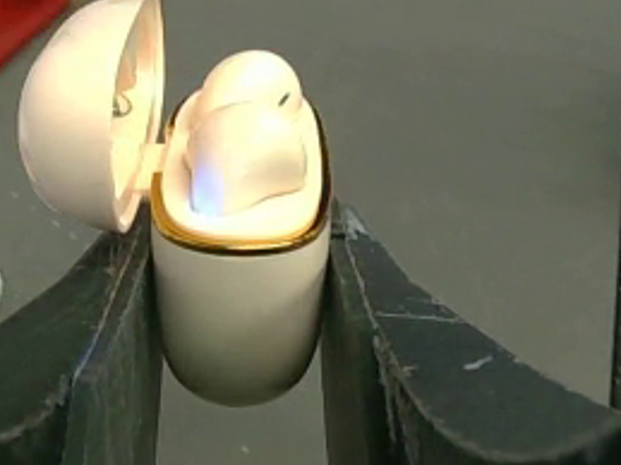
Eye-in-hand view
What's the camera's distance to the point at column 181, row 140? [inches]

Roughly 4.6 in

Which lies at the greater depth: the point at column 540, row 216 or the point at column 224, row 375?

The point at column 540, row 216

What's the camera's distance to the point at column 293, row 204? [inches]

Roughly 4.4 in

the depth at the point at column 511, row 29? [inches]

Roughly 24.9 in

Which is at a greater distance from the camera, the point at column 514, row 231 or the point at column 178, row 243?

The point at column 514, row 231

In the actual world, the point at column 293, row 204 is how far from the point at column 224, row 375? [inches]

Roughly 1.0 in

